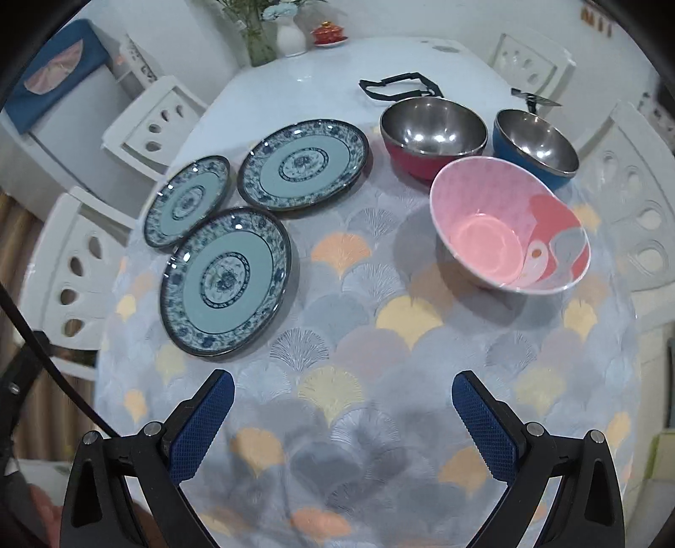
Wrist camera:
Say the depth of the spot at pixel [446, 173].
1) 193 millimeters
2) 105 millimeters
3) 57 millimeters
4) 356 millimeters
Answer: 1
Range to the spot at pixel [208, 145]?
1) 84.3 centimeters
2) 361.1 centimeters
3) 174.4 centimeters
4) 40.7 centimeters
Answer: 4
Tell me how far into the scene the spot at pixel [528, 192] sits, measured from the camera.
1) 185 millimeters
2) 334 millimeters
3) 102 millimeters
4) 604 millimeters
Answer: 1
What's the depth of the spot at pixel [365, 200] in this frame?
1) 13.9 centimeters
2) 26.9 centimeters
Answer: 2
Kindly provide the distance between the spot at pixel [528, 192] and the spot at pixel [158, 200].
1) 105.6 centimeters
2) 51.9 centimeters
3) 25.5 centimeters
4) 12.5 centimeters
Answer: 2
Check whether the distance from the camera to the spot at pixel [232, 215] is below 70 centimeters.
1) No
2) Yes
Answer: 2
